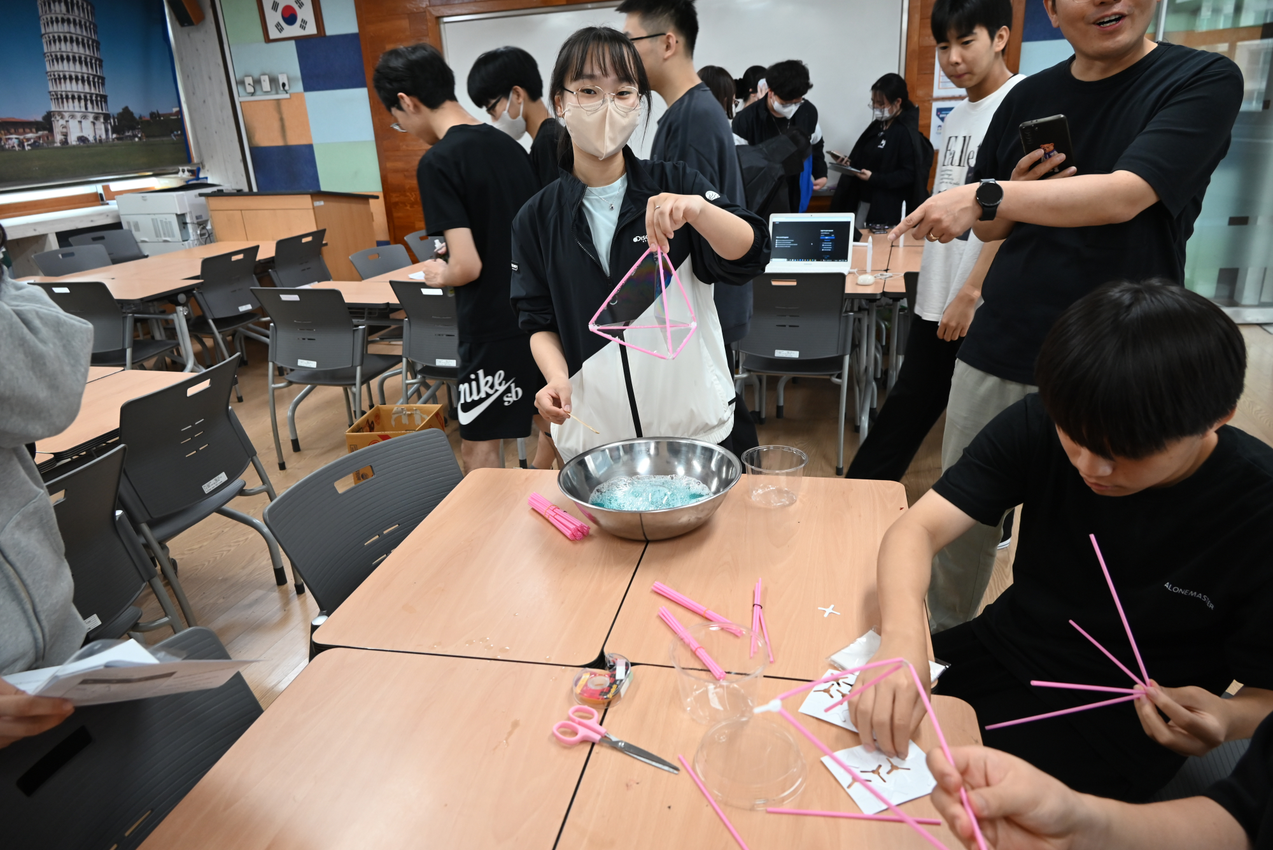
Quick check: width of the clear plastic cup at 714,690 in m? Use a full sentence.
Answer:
The clear plastic cup at 714,690 is roughly 0.098 metres across.
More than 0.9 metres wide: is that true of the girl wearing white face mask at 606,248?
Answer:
No
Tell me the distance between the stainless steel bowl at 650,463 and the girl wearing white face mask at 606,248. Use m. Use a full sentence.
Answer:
Taking depth into account, the stainless steel bowl at 650,463 and the girl wearing white face mask at 606,248 are 0.408 metres apart.
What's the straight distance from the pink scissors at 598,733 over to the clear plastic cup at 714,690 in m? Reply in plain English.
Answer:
Straight-line distance, the pink scissors at 598,733 to the clear plastic cup at 714,690: 0.139 metres.
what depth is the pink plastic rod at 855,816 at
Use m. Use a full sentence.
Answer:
The pink plastic rod at 855,816 is at a depth of 0.888 metres.
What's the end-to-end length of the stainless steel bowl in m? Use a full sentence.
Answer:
At full length, the stainless steel bowl measures close to 0.309 metres.
